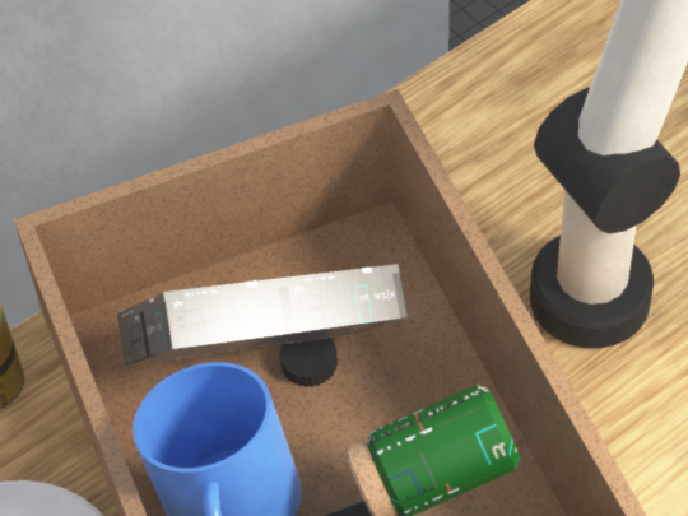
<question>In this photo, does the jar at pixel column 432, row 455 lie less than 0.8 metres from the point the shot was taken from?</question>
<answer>no</answer>
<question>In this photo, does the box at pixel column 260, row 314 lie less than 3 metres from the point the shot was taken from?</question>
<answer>yes</answer>
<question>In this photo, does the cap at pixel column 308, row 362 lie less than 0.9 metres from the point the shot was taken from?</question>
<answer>no</answer>
